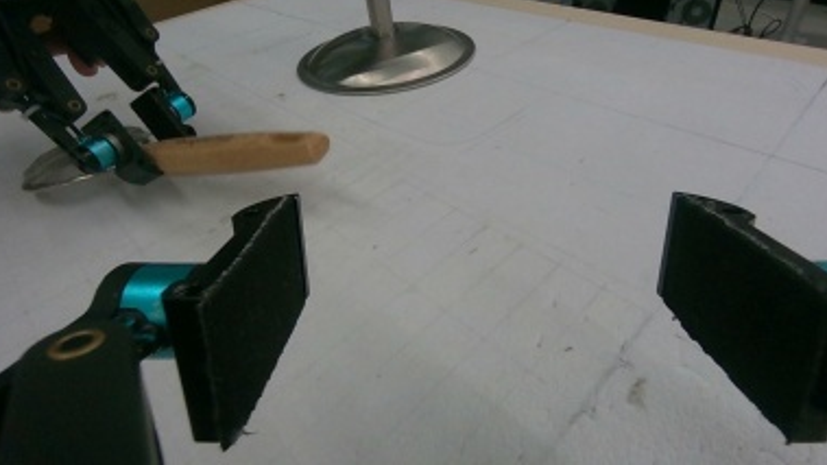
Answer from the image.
In the real world, how wide is the wooden handle?
0.018 meters
